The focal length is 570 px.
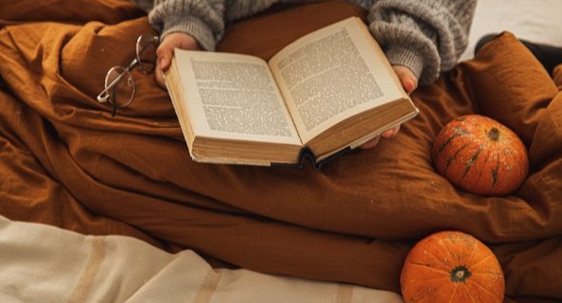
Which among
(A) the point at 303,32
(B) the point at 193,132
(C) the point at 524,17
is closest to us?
(B) the point at 193,132

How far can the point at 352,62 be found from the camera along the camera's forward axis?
2.95 feet

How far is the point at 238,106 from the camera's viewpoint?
2.79 ft

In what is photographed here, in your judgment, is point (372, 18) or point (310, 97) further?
point (372, 18)

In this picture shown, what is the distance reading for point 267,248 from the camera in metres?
0.89

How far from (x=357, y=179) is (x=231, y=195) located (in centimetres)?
20

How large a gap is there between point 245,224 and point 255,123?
0.57 feet

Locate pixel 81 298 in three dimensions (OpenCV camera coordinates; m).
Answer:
(-0.29, 0.22, 0.84)

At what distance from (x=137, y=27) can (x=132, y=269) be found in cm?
46

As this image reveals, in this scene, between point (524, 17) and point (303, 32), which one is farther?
point (524, 17)

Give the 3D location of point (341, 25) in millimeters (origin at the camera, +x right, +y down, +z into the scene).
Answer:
(101, -212, 965)

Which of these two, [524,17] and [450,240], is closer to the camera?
[450,240]

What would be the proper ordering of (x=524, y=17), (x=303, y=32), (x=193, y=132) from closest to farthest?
(x=193, y=132)
(x=303, y=32)
(x=524, y=17)

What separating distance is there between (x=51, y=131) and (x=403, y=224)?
2.07ft

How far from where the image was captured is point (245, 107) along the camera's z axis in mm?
855

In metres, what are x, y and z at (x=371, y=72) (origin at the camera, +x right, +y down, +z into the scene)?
(0.14, -0.12, 0.87)

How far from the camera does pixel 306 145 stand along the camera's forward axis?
2.70ft

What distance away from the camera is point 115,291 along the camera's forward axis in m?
0.85

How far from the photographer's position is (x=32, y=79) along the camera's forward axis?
104 centimetres

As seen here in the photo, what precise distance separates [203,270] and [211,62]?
0.33 m

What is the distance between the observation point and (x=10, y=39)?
109 centimetres

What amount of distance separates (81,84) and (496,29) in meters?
0.97

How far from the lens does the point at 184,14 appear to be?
1.04m
